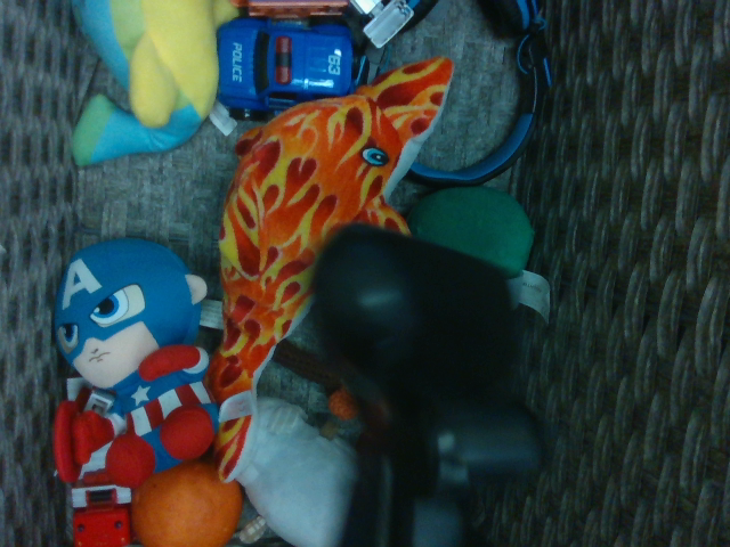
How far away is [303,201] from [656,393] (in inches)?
9.10

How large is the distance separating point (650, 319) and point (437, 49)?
26.2cm

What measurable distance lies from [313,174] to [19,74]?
17.6 centimetres

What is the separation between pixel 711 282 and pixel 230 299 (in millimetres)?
305

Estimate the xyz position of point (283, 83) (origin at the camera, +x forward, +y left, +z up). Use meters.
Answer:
(0.463, 0.055, 0.122)

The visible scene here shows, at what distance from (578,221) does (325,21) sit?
0.709 feet

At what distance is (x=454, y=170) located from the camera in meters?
0.52

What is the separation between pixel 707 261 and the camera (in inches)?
12.41

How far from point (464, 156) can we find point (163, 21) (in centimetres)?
23.2

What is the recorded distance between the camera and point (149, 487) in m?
0.47

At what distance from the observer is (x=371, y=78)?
1.609 feet

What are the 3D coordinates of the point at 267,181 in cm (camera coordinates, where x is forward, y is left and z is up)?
(43.6, 6.2, 5.4)

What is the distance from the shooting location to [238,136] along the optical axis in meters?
0.51

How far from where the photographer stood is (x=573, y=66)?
45.1 cm

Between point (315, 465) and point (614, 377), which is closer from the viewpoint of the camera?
point (614, 377)

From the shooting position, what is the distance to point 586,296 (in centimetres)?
41.6

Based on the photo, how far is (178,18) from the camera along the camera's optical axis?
430 mm

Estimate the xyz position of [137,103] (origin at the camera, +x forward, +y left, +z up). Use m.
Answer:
(0.430, 0.141, 0.101)

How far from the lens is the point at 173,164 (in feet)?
1.69

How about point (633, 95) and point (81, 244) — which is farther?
point (81, 244)
